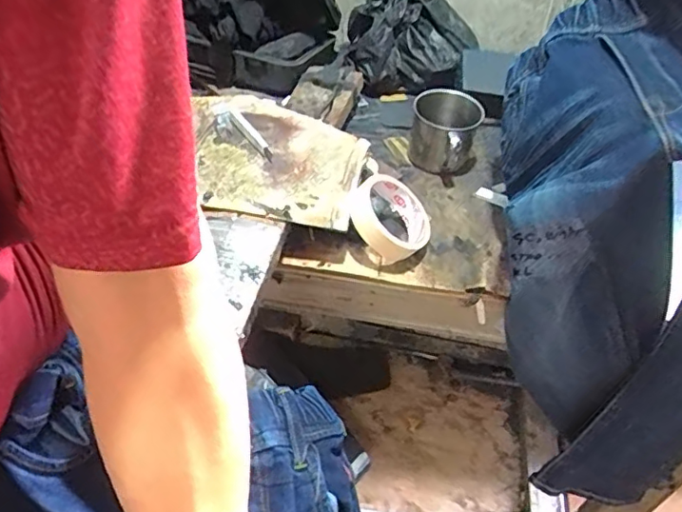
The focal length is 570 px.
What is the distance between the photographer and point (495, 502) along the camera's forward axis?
1.25m

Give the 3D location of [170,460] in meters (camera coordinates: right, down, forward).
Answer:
(-0.087, 0.104, 0.287)

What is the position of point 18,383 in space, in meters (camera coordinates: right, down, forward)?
(-0.228, 0.090, 0.395)

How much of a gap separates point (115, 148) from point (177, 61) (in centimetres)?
4.2

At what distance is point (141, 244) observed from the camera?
24.8cm

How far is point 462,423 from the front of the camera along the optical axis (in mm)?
1355

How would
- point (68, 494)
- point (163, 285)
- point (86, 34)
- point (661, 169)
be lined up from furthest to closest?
1. point (661, 169)
2. point (68, 494)
3. point (163, 285)
4. point (86, 34)

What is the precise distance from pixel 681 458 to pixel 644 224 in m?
0.32

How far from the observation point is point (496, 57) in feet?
2.66

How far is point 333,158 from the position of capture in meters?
0.64

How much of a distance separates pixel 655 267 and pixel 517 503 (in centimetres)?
90.7

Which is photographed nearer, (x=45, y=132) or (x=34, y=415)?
(x=45, y=132)

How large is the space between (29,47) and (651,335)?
0.55m

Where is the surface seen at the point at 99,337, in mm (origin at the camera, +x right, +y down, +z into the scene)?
(-121, 41, 281)

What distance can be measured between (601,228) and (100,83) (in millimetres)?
379

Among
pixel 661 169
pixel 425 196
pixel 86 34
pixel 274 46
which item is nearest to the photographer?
pixel 86 34

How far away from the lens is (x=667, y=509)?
1.22 metres

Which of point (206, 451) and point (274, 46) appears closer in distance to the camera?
point (206, 451)

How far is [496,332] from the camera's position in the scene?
2.050ft

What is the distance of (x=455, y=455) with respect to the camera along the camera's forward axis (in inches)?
51.84

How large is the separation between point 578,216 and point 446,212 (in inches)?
9.19

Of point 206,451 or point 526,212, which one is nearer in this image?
point 206,451

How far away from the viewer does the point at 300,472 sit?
408mm
